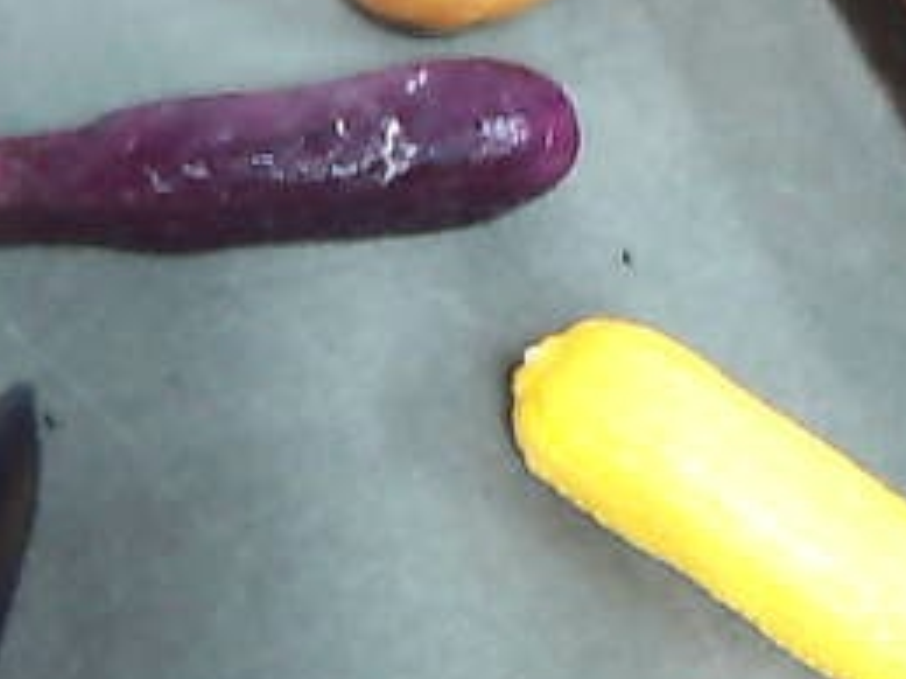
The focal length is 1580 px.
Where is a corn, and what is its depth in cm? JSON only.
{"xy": [781, 526], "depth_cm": 34.2}
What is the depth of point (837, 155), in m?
0.45
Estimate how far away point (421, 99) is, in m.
0.39
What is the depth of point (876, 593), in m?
0.34
